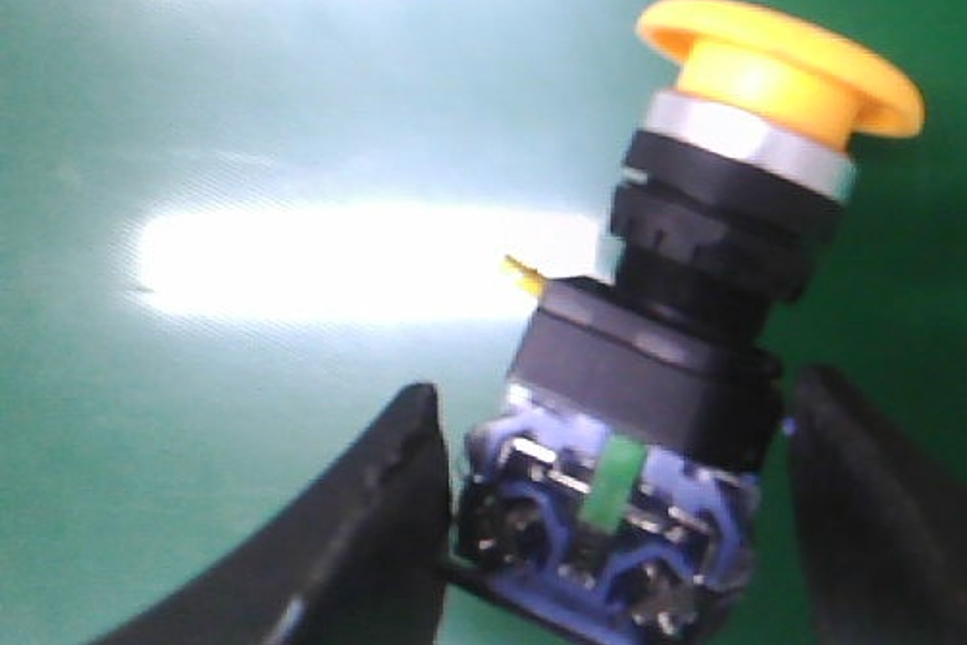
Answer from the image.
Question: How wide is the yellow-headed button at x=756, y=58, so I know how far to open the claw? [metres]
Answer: 0.012 m

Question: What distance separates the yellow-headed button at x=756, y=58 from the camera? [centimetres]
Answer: Maybe 11.3 cm.

